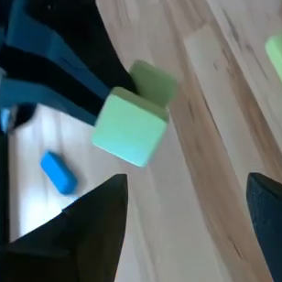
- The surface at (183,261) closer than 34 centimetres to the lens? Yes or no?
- yes
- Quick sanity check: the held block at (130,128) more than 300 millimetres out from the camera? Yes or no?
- no
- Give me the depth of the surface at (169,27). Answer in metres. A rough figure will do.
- approximately 0.36 metres
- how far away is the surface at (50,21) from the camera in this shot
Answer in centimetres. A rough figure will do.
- approximately 15 centimetres
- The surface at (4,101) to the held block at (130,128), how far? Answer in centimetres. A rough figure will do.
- approximately 9 centimetres
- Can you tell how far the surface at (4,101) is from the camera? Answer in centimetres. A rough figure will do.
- approximately 18 centimetres
